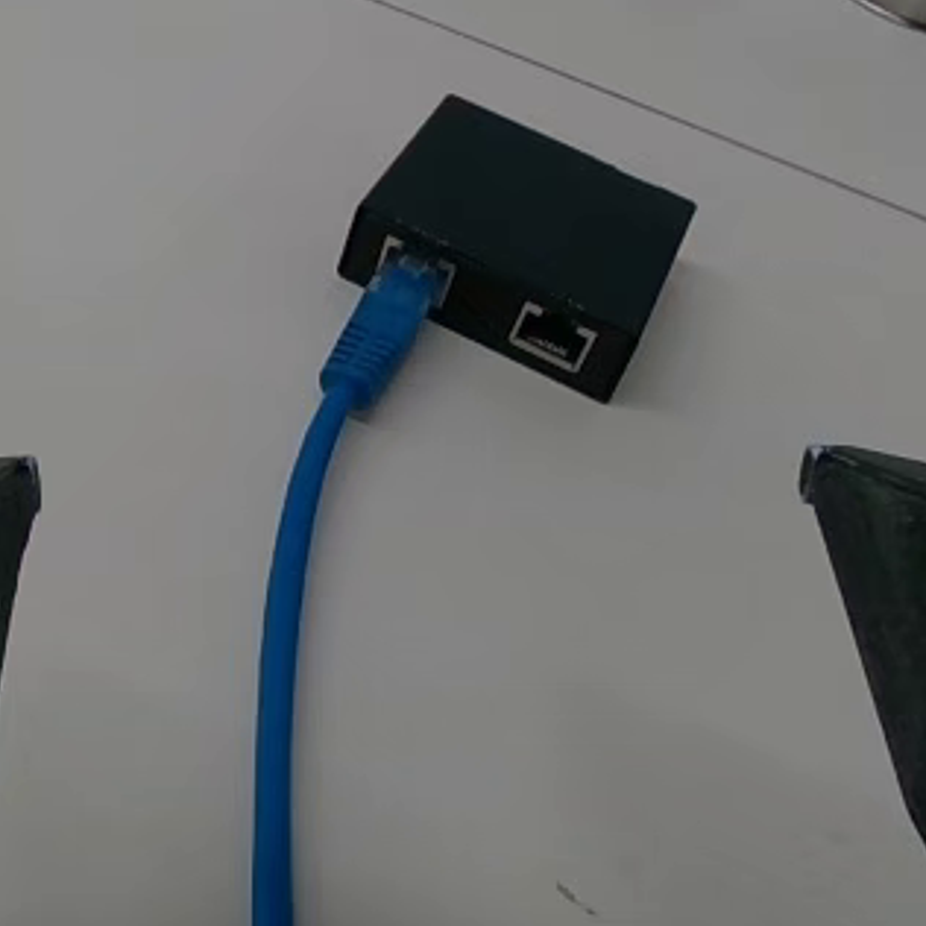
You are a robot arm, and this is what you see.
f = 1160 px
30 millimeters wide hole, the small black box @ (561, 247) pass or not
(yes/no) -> no
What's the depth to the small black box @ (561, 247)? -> 212 millimeters
